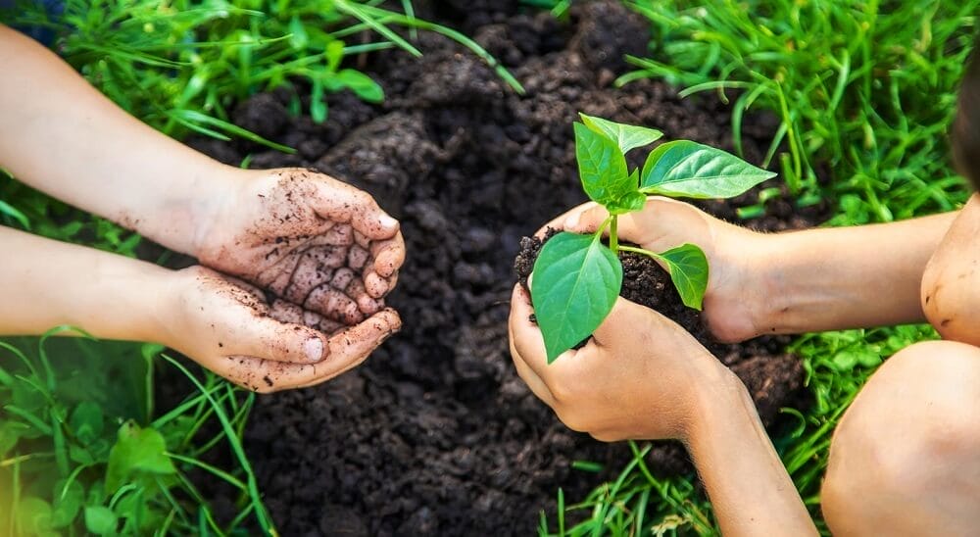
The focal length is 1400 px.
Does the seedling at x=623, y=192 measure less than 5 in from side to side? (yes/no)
no
